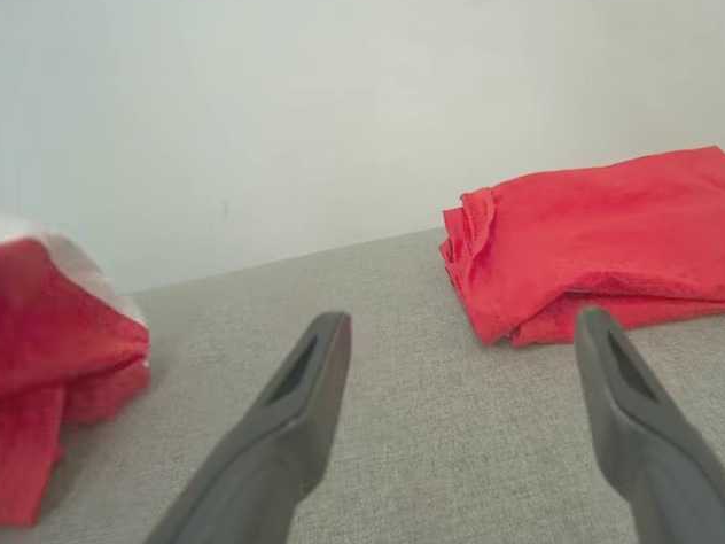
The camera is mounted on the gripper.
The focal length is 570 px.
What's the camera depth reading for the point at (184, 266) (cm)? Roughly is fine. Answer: 66
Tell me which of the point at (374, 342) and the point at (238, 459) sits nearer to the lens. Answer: point at (238, 459)
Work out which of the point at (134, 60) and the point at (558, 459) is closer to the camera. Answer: point at (558, 459)
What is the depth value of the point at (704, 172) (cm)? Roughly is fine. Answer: 34
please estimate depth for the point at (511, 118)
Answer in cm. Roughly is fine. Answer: 59
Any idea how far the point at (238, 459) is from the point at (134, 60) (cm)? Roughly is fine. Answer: 58
